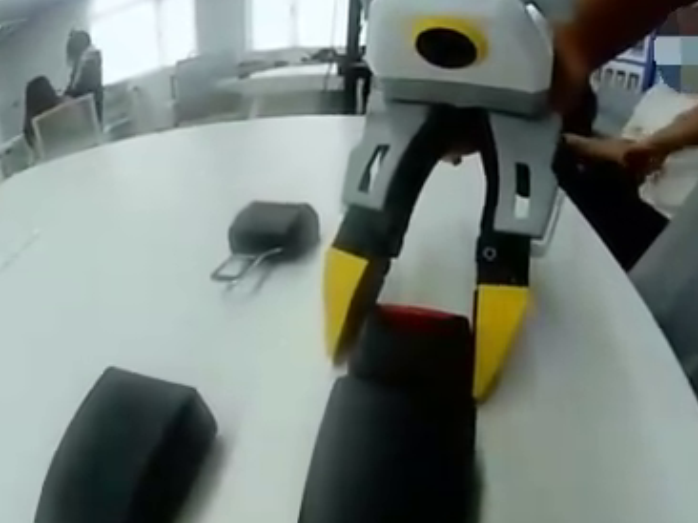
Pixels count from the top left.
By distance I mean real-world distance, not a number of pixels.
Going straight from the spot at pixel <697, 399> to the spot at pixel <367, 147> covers 23 centimetres.
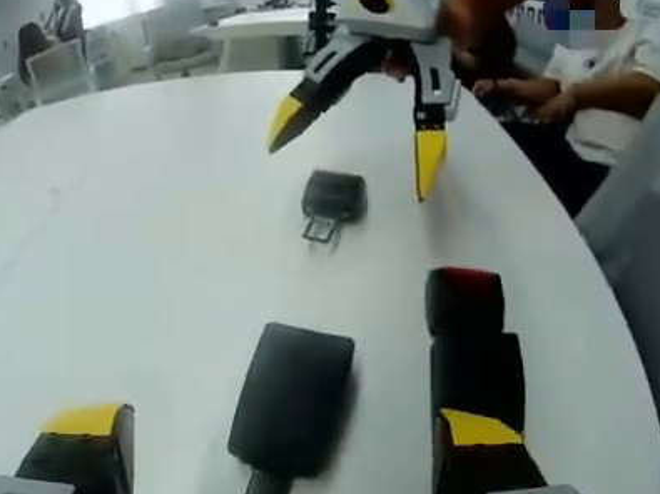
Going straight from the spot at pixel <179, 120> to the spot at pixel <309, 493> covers 53 centimetres.
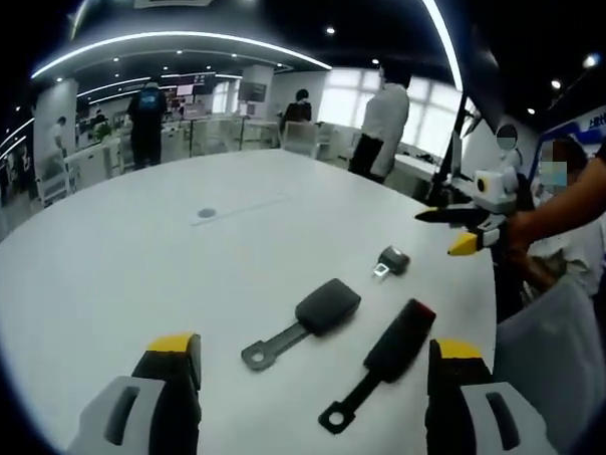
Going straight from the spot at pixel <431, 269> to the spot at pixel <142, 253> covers 54 centimetres.
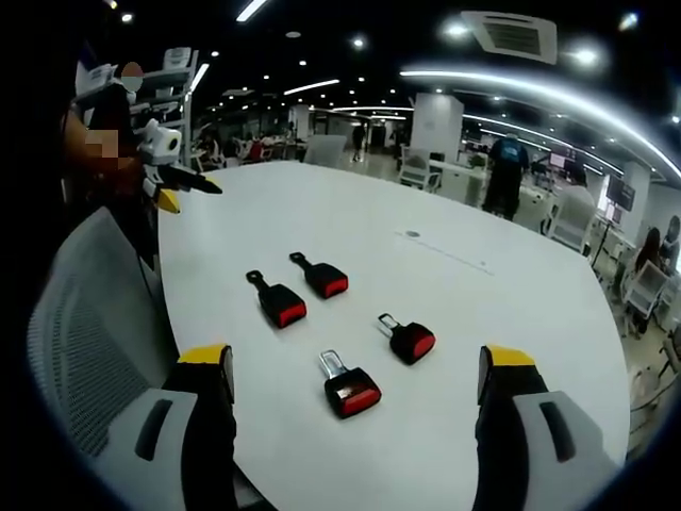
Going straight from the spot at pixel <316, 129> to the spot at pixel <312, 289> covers 716 centimetres.
